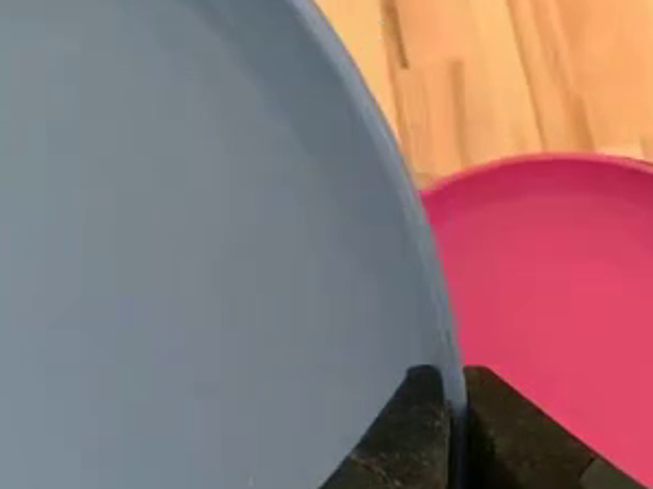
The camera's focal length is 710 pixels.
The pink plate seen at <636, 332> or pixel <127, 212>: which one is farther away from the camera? The pink plate seen at <636, 332>
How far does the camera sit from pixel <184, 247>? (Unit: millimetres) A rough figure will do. 128 millimetres
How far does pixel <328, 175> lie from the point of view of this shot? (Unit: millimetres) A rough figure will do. 110 millimetres
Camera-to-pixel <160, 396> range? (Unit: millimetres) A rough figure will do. 138 millimetres
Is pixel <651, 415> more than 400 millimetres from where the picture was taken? No
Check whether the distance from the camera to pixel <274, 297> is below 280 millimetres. Yes
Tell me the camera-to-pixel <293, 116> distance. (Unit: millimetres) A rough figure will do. 110 millimetres
